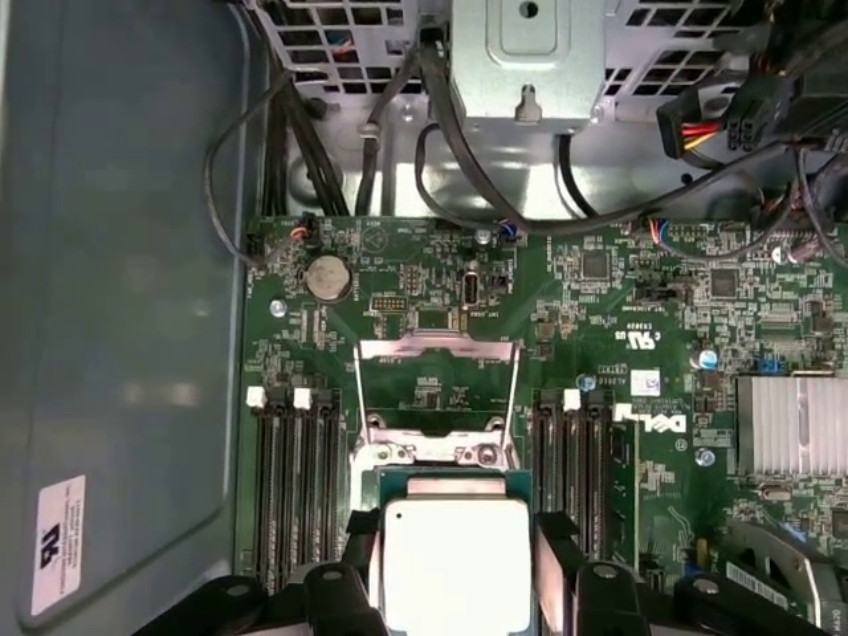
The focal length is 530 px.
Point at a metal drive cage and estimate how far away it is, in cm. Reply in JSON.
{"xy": [530, 54], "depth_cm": 16.4}
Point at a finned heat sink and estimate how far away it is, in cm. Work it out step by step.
Pixel: (794, 424)
Opposite edges: (793, 378), (793, 473)
Size in the image = 473 − 378 = 95 px
Real size ≈ 4.1 cm
Distance from the camera = focal length × real size / size in the image = 530 × 4.1 / 95 = 22.9 cm
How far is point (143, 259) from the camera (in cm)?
16.1
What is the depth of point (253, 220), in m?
0.248
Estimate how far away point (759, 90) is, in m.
0.156
